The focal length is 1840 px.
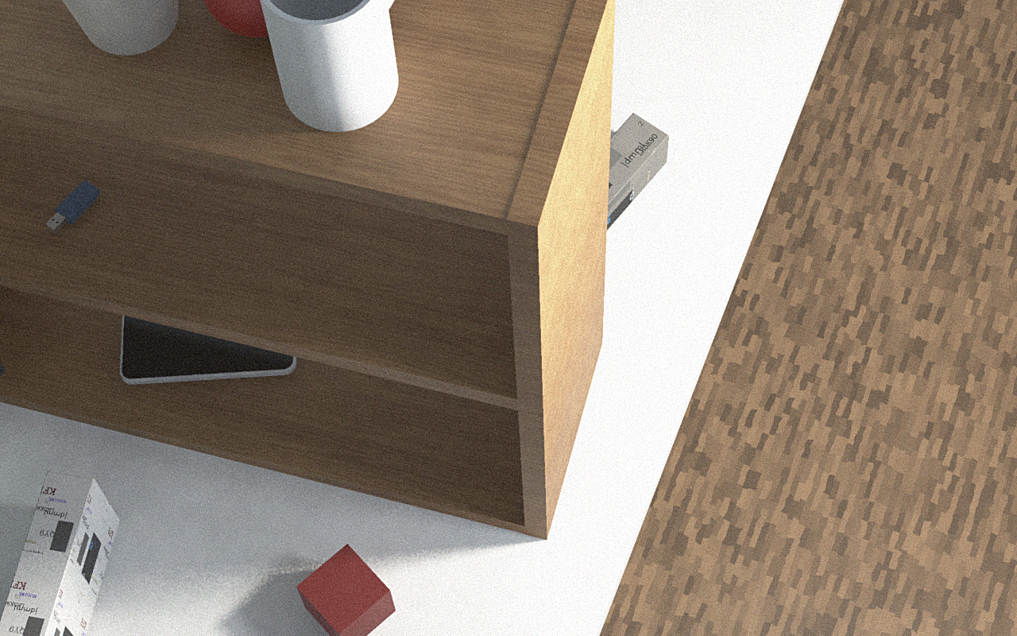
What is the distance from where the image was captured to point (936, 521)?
90.15 inches

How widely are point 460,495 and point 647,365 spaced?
19.4 cm

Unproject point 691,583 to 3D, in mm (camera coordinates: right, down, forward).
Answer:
(225, 326, 2262)

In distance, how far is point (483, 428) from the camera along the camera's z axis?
147.1 cm

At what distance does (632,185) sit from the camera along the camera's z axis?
5.101 feet

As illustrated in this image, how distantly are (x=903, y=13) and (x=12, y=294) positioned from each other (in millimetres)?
1530

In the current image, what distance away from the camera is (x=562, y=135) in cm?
102.9

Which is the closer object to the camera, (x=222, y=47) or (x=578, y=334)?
(x=222, y=47)

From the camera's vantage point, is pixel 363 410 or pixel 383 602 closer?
pixel 383 602

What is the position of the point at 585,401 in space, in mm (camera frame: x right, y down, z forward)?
(63, 68, 1497)

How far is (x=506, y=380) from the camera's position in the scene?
122.6cm

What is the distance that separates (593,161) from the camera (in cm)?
118.2

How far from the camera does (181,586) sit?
143.7 cm

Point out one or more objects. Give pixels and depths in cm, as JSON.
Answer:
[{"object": "plug", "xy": [73, 206], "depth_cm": 128.5}]

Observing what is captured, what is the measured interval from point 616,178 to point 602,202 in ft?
0.850

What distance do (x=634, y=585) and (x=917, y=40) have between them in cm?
90.8

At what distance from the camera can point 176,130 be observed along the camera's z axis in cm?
103.9

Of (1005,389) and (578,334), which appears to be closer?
(578,334)
